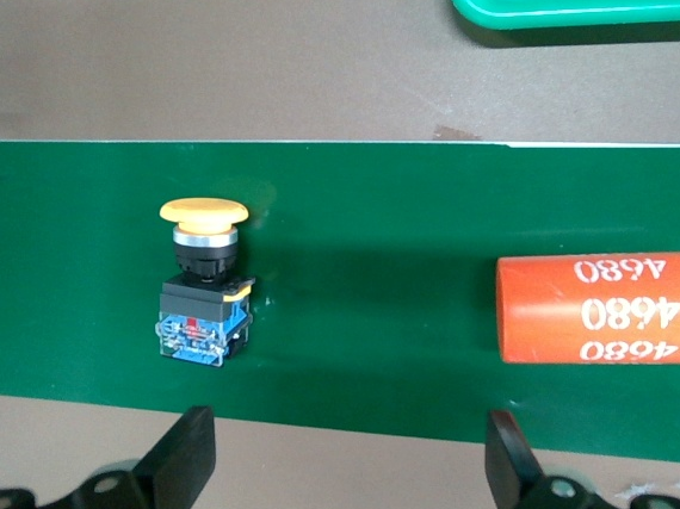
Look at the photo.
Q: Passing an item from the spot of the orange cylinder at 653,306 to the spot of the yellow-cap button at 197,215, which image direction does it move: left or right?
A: left
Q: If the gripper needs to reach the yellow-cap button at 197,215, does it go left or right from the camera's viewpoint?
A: left
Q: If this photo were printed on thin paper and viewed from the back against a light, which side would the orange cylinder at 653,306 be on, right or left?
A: left
